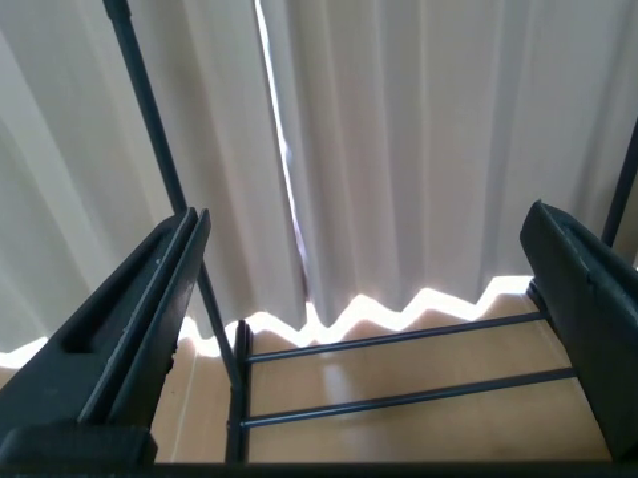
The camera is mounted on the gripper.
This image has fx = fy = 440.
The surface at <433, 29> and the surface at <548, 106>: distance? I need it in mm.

About 282 millimetres

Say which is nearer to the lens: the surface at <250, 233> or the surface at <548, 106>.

The surface at <548, 106>

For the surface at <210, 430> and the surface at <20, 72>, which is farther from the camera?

The surface at <210, 430>

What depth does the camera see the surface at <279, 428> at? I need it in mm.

About 881 millimetres

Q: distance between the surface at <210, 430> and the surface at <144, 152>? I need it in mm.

About 573 millimetres

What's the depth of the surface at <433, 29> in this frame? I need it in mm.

About 715 millimetres

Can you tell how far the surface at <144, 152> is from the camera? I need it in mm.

About 804 millimetres

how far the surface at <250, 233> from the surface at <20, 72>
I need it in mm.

About 483 millimetres

